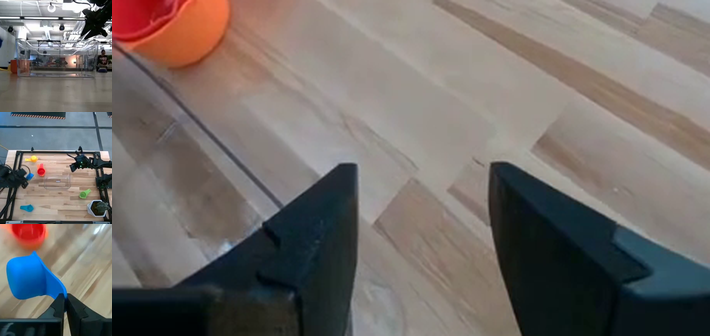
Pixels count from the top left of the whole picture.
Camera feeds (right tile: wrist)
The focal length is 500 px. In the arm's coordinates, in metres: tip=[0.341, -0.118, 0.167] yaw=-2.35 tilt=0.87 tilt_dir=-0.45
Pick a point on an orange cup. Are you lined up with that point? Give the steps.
Orange cup: pixel (196, 26)
Where the gripper would land if lowered vertically: (528, 273)
Offset right in the picture ≈ -0.207 m
Offset up in the picture ≈ 0.170 m
Picture right, in the arm's axes = (cos(yaw), sin(yaw)) = (cos(-2.35), sin(-2.35)) = (-0.703, -0.711)
Picture up, in the arm's axes = (-sin(yaw), cos(yaw)) = (0.711, -0.703)
Move = offset right * picture right + offset up * picture up = -0.207 * (-0.703, -0.711) + 0.170 * (0.711, -0.703) = (0.266, 0.028) m
New position = tip + move = (0.341, -0.118) + (0.266, 0.028) = (0.607, -0.090) m
Length of the move = sqrt(0.266^2 + 0.028^2) = 0.267 m
Lined up (within 0.02 m)? 0.267 >= 0.02, so no
